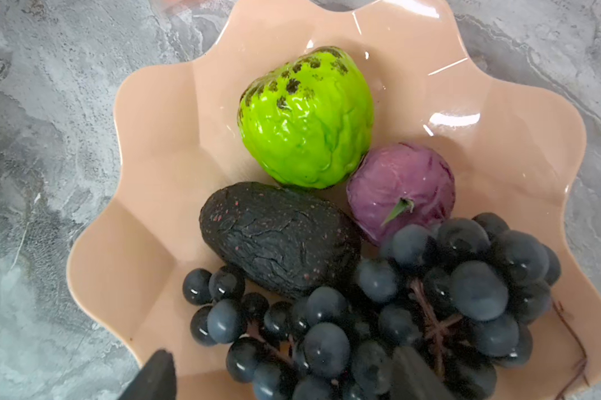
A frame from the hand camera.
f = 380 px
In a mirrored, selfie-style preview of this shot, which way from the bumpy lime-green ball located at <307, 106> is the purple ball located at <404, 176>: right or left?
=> left
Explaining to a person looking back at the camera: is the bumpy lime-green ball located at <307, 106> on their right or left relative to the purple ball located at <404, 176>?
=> right
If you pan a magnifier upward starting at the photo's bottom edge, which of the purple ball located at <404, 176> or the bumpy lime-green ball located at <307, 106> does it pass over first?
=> the purple ball
